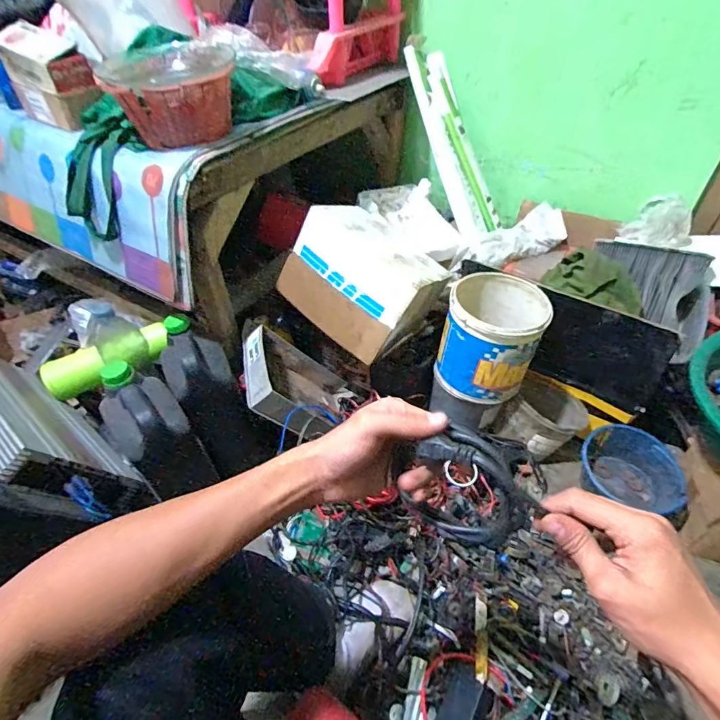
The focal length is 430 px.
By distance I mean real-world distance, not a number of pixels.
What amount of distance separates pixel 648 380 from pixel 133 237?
96.5cm

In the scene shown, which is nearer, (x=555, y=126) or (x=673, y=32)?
(x=673, y=32)

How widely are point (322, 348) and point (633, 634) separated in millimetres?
862

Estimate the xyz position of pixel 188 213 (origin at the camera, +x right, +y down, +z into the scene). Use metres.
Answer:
(-0.276, -0.235, 0.693)

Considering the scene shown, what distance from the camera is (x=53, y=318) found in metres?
1.27

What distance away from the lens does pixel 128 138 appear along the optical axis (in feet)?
2.35

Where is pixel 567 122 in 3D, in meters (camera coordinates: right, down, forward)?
(0.465, -0.531, 0.969)

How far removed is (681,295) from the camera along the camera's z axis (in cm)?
82.1

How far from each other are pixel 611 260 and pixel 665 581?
0.74 metres

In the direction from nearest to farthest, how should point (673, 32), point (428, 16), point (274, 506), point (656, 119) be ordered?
1. point (274, 506)
2. point (673, 32)
3. point (656, 119)
4. point (428, 16)

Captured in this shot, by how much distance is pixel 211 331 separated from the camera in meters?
0.94

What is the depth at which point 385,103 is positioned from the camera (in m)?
1.01

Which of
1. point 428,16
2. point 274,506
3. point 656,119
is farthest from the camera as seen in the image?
point 428,16

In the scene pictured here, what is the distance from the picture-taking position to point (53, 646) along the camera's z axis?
0.26 m

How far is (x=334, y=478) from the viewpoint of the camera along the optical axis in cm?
33.9

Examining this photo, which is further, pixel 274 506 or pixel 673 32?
pixel 673 32

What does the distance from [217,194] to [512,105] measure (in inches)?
28.79

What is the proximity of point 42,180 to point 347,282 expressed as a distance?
60.5 cm

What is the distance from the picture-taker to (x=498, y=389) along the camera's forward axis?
828 millimetres

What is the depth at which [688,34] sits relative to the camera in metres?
0.78

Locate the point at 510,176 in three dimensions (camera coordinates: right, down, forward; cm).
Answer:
(38.5, -47.0, 110.8)

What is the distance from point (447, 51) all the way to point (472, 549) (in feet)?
3.57

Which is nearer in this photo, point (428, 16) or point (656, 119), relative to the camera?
point (656, 119)
